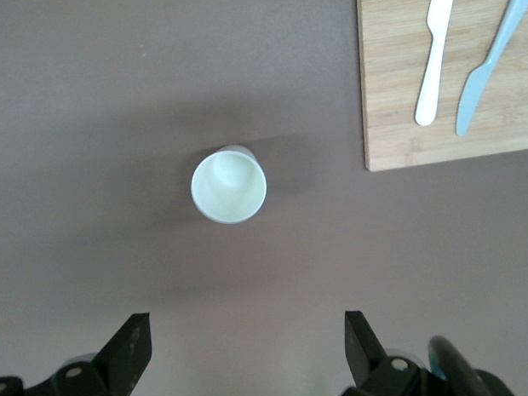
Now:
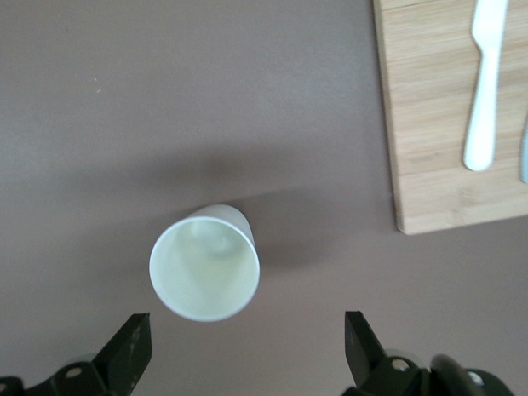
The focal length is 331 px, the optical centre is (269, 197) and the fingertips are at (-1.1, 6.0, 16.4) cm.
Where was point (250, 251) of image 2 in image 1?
[260, 178]
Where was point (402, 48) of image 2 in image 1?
[375, 31]
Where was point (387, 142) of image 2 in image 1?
[361, 101]
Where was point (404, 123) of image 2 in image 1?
[373, 88]
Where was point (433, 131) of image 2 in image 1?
[394, 95]
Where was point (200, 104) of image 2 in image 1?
[222, 67]
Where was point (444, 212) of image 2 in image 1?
[399, 155]
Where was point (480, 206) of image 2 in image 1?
[425, 152]
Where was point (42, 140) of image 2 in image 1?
[100, 93]
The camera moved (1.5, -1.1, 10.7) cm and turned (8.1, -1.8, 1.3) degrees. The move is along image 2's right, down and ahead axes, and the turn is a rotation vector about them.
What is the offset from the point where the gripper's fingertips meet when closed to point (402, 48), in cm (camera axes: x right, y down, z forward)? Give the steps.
In image 1: (375, 31)
Lens distortion: small
Without the rotation = (375, 31) rotated by (-8.1, 1.8, -1.3) degrees = (377, 82)
Parallax in y = 82 - 48 = 34 px
Pixels from centre = 82 - 197 = -115 px
Depth = (focal length * move down - pixels from centre * move ahead) / parallax = (331 * (-1.1) - (-115) * 10.7) / 34 = (-364.1 - (-1230.5)) / 34 = 866.4 / 34 = 25.5 cm
Right of the camera ~ 10.4 cm
Down from the camera ~ -11.6 cm
Offset = (right, down, depth) - fingertips = (10.4, -11.6, 25.5) - (-1.1, 6.0, 16.4) = (11.5, -17.6, 9.1) cm
Would the fingertips close on that exact spot? no
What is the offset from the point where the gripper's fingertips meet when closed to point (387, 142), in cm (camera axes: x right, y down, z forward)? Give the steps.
In image 1: (361, 101)
Lens distortion: small
Without the rotation = (361, 101) rotated by (-8.1, 1.8, -1.3) degrees = (368, 147)
Parallax in x = 368 - 387 = -19 px
Pixels from centre = 368 - 269 = 99 px
Depth = (focal length * move right - pixels from centre * move ahead) / parallax = (331 * 1.5 - 99 * 10.7) / (-19) = (496.5 - 1059.3) / (-19) = -562.8 / (-19) = 29.6 cm
Right of the camera = (x - centre x) * depth / focal length = (387 - 269) * 29.6 / 331 = 10.6 cm
Down from the camera = (y - centre y) * depth / focal length = (142 - 197) * 29.6 / 331 = -4.9 cm
Offset = (right, down, depth) - fingertips = (10.6, -4.9, 29.6) - (-1.1, 6.0, 16.4) = (11.7, -10.9, 13.2) cm
Would the fingertips close on that exact spot? no
